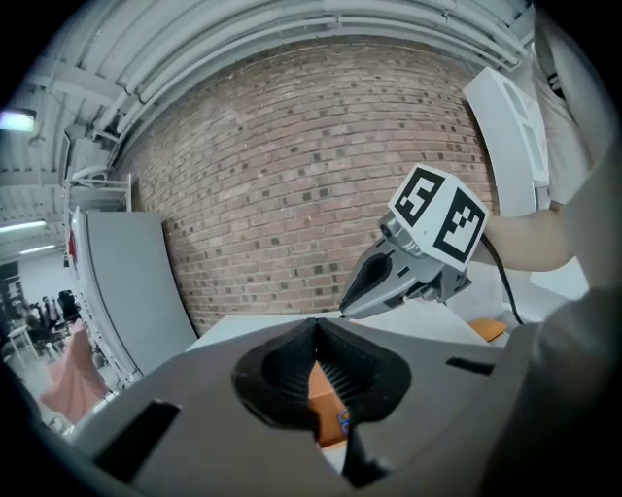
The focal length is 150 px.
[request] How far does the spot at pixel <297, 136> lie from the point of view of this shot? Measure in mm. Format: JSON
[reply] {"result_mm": 626}
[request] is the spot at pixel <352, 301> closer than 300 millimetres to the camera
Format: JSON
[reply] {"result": true}
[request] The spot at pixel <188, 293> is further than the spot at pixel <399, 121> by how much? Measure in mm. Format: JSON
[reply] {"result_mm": 324}
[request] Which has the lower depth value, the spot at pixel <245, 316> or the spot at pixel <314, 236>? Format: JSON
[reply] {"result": "spot at pixel <314, 236>"}
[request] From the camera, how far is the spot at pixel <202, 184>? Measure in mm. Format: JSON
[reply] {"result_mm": 723}
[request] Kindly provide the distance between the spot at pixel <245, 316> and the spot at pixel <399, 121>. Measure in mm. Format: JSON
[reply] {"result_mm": 1412}
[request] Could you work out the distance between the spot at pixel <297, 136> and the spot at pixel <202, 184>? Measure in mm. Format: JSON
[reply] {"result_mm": 622}
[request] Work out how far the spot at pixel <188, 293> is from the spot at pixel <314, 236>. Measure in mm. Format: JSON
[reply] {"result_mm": 1030}
